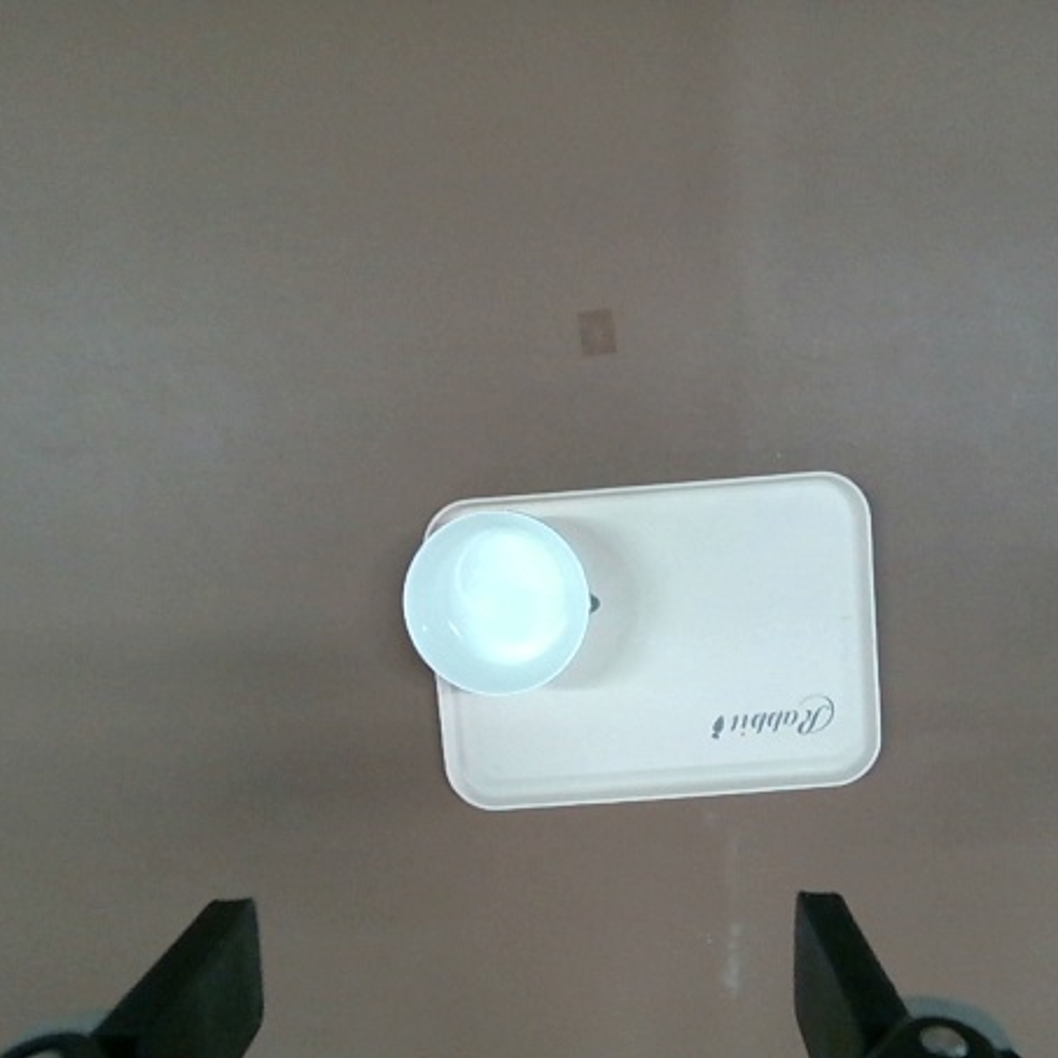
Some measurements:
Please check if the white cup @ (496, 582)'s width goes beyond 0.07 m. Answer in JSON.
Answer:
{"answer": true}
I want to know how far the white cup @ (496, 582) is from the camera. Use m. Answer in JSON.
Answer:
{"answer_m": 0.611}
